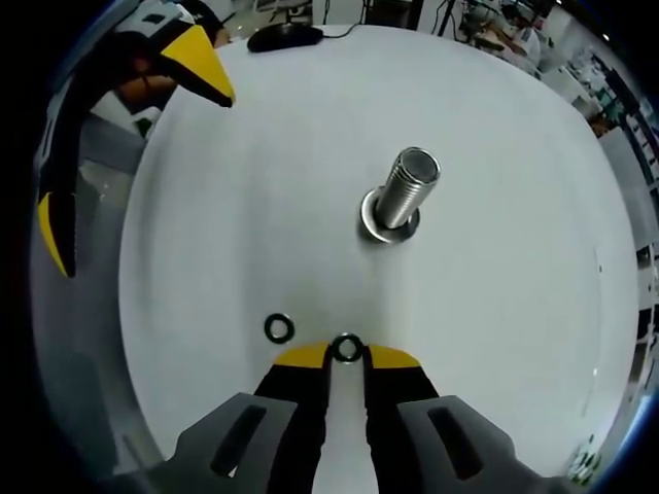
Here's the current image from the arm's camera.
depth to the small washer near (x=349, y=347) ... 0.12 metres
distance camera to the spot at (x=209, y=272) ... 0.13 metres
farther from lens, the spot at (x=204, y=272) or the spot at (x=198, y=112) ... the spot at (x=198, y=112)
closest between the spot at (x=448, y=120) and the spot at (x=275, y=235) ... the spot at (x=275, y=235)
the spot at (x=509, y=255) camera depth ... 0.13 metres
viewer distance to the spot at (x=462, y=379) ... 0.11 metres
